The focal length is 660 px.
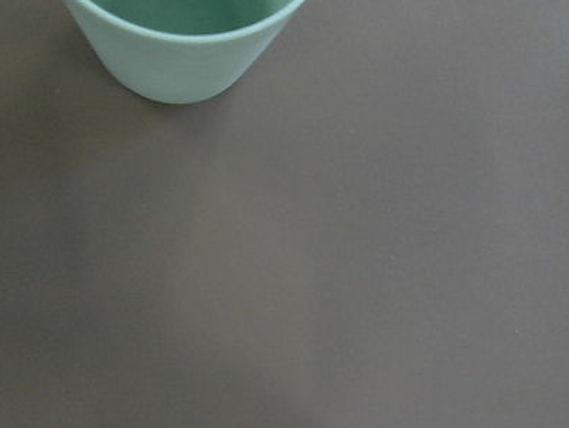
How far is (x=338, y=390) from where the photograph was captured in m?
0.229

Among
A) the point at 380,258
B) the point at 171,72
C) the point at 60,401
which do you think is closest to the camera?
the point at 171,72

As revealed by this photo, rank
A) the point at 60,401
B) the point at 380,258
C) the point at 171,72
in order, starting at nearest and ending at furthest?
the point at 171,72 → the point at 60,401 → the point at 380,258

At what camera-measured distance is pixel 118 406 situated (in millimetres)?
213

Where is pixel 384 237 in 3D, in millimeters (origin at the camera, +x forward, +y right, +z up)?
(241, 36, -9)

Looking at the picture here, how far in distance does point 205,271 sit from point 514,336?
0.118 meters

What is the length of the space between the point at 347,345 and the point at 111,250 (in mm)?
88

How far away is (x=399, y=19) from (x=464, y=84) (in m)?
0.036

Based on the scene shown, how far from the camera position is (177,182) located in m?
0.228

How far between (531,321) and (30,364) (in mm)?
179

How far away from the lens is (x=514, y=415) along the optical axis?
0.242m

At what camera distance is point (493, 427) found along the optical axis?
0.239m

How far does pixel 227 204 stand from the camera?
231 millimetres

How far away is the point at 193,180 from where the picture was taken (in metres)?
0.229

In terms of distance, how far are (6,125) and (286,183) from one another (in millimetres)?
97

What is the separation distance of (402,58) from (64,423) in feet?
0.580

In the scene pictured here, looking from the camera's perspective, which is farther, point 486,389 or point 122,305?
point 486,389

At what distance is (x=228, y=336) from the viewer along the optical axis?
224mm

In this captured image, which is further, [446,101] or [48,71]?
[446,101]

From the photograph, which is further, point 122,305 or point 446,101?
point 446,101

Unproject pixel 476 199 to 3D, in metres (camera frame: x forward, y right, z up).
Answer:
(0.251, 0.073, 0.006)

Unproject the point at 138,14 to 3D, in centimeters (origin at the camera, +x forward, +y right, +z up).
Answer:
(23.4, -5.2, 7.0)

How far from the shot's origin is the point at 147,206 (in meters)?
0.225
